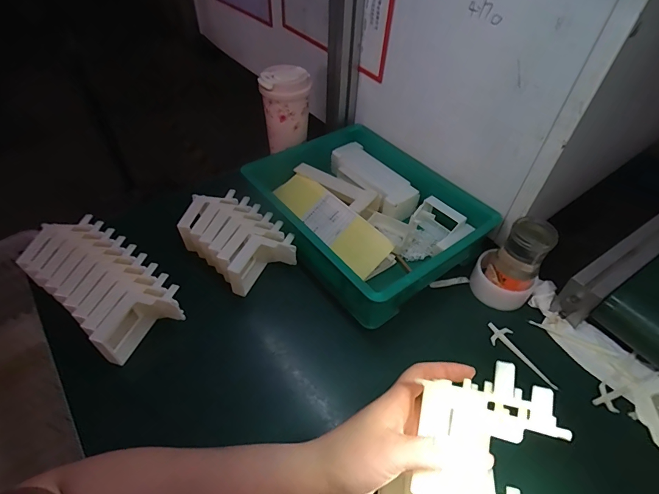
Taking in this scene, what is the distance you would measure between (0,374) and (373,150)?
960 millimetres

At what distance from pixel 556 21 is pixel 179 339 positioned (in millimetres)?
595

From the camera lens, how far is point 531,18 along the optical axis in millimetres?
437

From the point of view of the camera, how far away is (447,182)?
24.65 inches

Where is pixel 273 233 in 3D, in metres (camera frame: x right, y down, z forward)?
(-0.085, -0.020, 0.570)

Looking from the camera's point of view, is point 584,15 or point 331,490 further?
point 584,15

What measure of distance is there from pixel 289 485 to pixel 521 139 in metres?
0.490

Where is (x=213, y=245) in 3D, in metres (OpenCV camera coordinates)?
(-0.172, -0.002, 0.556)

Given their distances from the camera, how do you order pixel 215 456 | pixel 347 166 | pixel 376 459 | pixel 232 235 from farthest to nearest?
pixel 347 166, pixel 232 235, pixel 215 456, pixel 376 459

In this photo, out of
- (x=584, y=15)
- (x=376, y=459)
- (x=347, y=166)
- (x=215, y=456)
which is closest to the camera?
(x=376, y=459)

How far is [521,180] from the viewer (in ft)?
1.749

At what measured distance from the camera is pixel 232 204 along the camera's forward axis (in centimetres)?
61.4

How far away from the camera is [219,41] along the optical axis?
124.5cm

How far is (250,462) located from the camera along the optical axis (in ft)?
0.909

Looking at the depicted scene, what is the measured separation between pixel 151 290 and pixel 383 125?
498 millimetres

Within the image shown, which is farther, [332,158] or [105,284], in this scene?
[332,158]

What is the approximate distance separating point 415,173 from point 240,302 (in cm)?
37.5

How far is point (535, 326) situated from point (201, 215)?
52.6cm

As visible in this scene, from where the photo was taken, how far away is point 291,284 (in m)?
0.569

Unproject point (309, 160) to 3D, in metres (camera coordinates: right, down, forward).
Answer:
(-0.039, -0.164, 0.715)

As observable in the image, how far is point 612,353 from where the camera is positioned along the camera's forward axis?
49.9cm

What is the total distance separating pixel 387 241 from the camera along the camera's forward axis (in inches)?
21.65

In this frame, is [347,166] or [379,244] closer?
[379,244]
